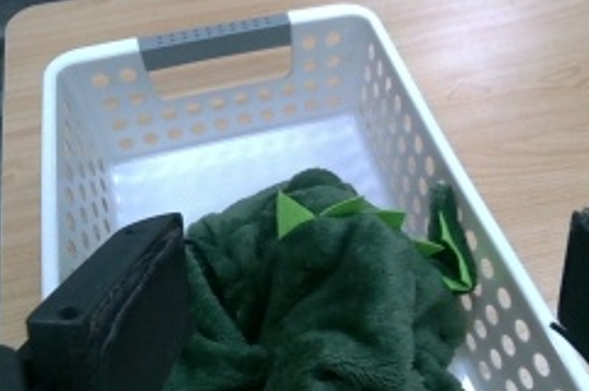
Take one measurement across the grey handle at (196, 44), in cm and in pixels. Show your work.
Physical size ≈ 7.8 cm
Endpoints: (141, 55), (288, 28)
Size in pixels = √((288 - 141)² + (55 - 28)²) = 149 px
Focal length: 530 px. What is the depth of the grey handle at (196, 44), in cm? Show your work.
Distance from the camera = focal length · physical size / size in pixels = 530 · 7.8 / 149 = 27.7 cm
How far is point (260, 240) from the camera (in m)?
0.223
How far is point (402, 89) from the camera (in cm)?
26.1
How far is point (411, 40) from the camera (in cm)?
39.4
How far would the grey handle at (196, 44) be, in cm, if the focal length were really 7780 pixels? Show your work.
Distance from the camera = focal length · physical size / size in pixels = 7780 · 7.8 / 149 = 407.3 cm
